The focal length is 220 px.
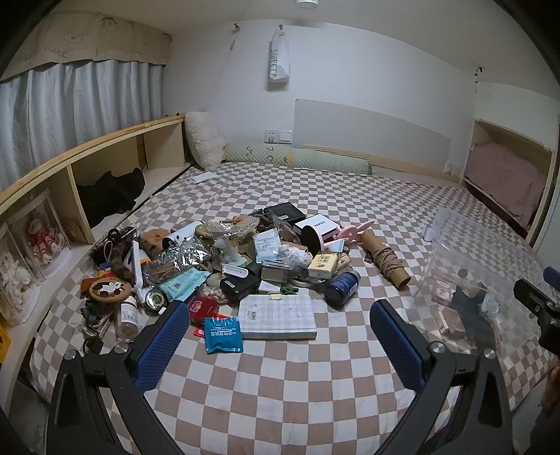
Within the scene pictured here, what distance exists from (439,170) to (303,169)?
108.5 centimetres

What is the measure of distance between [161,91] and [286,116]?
86.2cm

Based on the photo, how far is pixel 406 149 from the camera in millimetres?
1180

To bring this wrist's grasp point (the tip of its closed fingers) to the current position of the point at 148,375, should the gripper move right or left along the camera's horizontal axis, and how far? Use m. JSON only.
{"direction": "left", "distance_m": 0.053}

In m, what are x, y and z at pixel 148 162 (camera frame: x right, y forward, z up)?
(-0.716, 0.993, 0.432)

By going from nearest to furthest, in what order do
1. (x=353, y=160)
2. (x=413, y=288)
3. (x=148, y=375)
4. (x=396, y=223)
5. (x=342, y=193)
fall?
(x=148, y=375) < (x=413, y=288) < (x=396, y=223) < (x=342, y=193) < (x=353, y=160)

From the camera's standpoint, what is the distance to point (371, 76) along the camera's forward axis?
93.5cm

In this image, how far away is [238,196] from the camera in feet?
2.77

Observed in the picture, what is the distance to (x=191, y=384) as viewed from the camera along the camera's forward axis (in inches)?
10.47

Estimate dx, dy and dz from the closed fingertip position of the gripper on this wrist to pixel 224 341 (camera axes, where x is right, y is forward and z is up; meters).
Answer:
(-0.090, 0.204, -0.139)

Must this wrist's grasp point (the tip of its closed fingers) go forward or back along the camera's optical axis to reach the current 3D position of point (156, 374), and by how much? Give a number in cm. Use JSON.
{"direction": "back", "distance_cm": 6.0}

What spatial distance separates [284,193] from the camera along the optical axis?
0.90 meters

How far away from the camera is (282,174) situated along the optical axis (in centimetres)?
108.3

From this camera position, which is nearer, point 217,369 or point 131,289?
point 217,369

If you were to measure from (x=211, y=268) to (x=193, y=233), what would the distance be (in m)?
0.11

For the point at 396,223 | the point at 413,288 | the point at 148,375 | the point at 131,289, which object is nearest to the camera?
the point at 148,375

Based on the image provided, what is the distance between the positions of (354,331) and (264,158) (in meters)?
1.05

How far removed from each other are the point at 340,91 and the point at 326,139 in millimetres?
332

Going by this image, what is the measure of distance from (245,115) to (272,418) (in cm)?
139.2

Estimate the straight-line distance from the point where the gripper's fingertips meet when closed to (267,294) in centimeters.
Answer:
32.7

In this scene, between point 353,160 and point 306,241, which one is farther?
point 353,160

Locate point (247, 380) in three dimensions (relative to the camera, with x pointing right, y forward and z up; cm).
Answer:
(-4.8, 29.1, -22.4)

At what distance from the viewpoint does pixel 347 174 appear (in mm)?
1126

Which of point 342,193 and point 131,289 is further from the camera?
point 342,193

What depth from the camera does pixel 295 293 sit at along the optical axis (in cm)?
45.3

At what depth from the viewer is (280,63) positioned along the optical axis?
87.8cm

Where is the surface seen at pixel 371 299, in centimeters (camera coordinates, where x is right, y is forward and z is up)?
(21.5, 44.9, -13.6)
